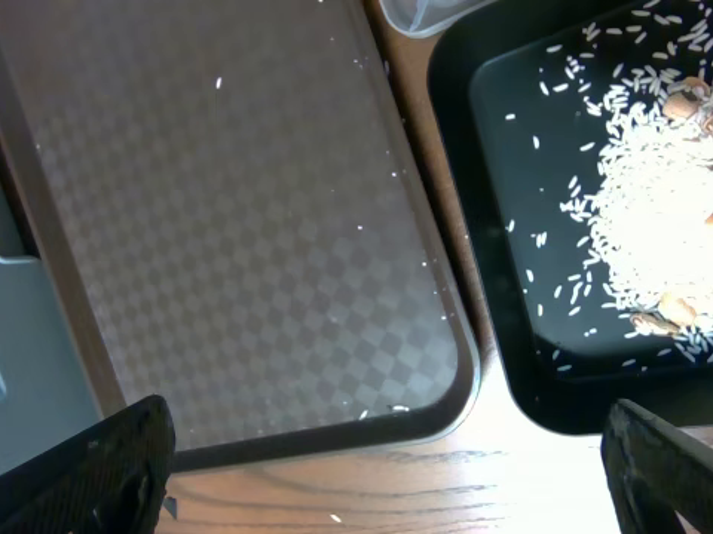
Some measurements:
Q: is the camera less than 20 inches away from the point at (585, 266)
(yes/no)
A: yes
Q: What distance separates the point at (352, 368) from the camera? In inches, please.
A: Looks like 11.5 inches.
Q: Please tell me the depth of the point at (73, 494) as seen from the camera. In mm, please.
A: Somewhere near 77 millimeters.
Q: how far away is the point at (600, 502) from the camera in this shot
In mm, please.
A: Its depth is about 244 millimeters.
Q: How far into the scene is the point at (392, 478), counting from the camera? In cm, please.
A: About 29.6 centimeters.
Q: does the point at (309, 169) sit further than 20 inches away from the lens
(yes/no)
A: no
